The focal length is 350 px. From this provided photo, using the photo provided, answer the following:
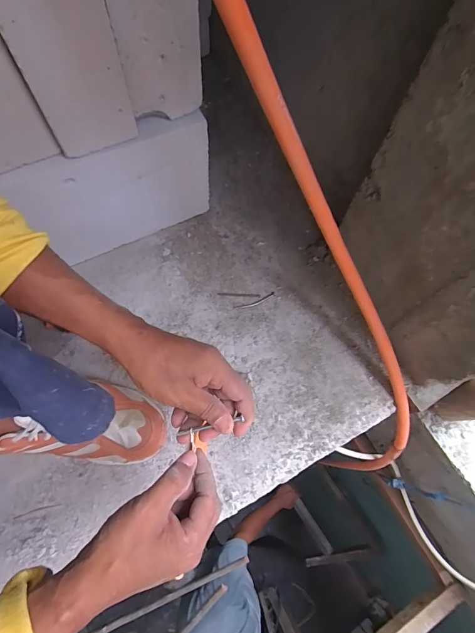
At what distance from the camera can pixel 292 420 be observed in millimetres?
550

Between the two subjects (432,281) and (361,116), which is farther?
(361,116)

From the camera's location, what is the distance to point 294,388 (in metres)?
0.568

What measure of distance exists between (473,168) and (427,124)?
68 mm

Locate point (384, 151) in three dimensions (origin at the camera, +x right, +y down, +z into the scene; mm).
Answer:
(179, -201, 425)

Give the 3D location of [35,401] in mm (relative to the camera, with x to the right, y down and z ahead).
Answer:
(-156, 66, 269)

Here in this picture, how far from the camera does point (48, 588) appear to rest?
27.2 centimetres

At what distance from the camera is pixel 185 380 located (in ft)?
1.061

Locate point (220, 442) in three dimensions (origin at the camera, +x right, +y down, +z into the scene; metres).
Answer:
(-0.025, 0.190, 0.528)

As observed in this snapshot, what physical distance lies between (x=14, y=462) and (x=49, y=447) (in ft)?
0.416

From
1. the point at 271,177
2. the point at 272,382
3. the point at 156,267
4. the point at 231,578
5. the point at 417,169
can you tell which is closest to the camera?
the point at 417,169

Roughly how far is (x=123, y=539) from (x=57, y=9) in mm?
461

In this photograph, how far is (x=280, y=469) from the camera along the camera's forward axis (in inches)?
20.54

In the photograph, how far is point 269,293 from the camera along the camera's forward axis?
620mm

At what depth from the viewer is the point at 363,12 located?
0.428 m

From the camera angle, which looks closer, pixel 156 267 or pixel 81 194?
pixel 81 194

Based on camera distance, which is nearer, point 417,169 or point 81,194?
point 417,169

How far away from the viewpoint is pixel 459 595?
0.819 metres

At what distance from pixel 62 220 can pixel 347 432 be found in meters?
0.543

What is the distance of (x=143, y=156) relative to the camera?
48.9cm

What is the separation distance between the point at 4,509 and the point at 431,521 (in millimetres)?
890

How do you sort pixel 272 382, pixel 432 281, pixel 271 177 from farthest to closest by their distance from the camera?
pixel 271 177
pixel 272 382
pixel 432 281

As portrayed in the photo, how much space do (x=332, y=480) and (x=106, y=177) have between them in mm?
1316
